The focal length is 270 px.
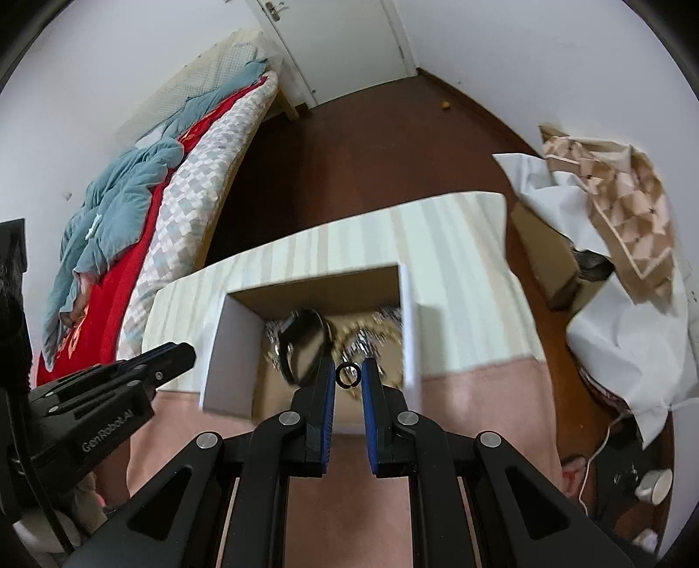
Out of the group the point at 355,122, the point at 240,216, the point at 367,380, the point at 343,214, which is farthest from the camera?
the point at 355,122

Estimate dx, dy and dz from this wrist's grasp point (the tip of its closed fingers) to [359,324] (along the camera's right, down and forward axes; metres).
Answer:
(0.011, -0.010, 0.127)

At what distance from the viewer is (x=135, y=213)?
0.524 m

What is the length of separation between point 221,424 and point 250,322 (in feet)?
0.422

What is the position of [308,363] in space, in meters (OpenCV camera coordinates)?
(-0.039, 0.066, 0.261)

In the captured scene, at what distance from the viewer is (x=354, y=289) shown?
0.230 m

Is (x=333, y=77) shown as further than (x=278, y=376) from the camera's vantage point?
Yes

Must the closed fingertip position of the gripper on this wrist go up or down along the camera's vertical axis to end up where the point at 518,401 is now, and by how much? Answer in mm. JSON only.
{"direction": "down", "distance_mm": 50}

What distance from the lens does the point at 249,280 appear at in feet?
1.141

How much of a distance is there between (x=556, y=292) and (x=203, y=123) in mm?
1545

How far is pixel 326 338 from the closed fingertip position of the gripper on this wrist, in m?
0.123

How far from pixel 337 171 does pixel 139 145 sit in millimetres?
1724

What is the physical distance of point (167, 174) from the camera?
66.6 cm

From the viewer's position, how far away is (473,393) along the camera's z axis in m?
0.196

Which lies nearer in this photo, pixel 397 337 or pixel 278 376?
pixel 397 337

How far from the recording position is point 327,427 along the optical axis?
3.21 inches

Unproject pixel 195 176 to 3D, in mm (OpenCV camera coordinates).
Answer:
(-440, -352, 638)

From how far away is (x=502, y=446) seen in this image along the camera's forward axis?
61 millimetres

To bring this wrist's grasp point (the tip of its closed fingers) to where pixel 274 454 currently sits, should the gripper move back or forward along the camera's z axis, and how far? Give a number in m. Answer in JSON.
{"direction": "back", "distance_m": 0.066}

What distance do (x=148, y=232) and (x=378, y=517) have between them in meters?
0.725

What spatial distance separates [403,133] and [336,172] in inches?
16.53

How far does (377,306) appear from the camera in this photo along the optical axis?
0.255 metres

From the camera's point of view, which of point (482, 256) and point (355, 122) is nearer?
point (482, 256)

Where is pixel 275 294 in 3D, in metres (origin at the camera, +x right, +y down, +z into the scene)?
(-0.068, -0.003, 0.247)

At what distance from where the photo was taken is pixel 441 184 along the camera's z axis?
0.916 m

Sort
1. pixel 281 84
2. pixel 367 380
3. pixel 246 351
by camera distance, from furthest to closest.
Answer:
pixel 281 84
pixel 246 351
pixel 367 380

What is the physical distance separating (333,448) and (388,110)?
1737 millimetres
